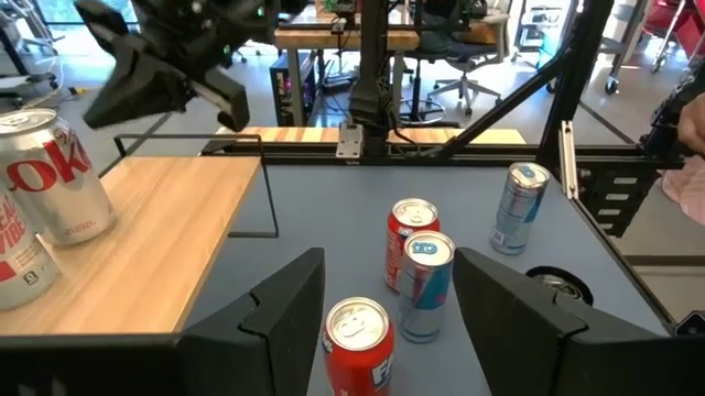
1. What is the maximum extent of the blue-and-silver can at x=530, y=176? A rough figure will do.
About 6 inches.
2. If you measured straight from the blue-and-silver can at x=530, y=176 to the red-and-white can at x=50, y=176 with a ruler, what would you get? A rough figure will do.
About 21 inches.
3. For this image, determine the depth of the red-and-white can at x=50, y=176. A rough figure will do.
About 12 inches.
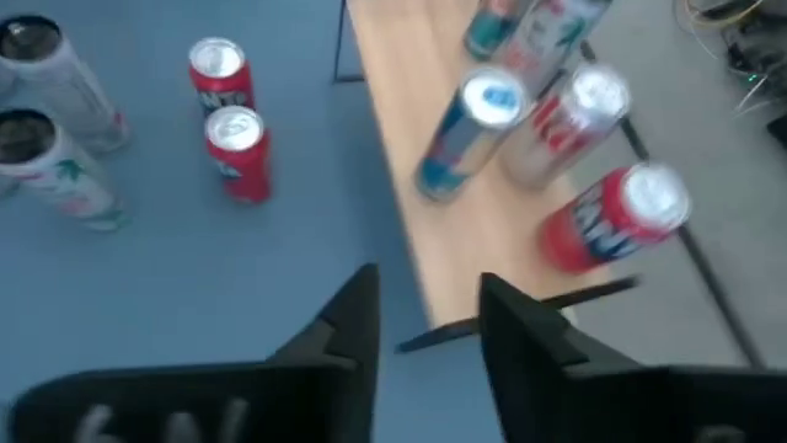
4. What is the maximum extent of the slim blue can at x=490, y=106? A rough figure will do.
About 5 inches.
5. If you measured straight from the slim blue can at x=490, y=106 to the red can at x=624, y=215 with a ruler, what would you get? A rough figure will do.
About 5 inches.
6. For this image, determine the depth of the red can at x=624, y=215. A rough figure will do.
About 12 inches.
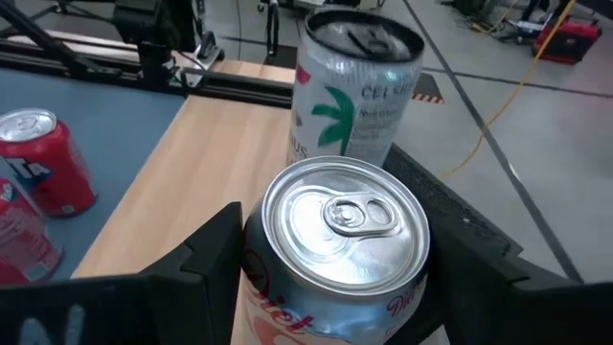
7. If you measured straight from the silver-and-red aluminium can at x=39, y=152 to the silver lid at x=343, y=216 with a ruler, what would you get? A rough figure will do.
About 14 inches.
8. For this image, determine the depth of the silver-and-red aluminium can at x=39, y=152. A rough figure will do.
About 12 inches.
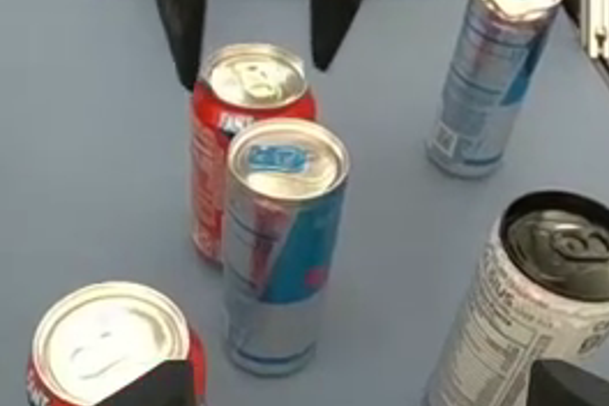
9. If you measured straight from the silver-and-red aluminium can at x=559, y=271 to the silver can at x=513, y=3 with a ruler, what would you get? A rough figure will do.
About 9 inches.
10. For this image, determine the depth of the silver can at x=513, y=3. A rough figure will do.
About 17 inches.
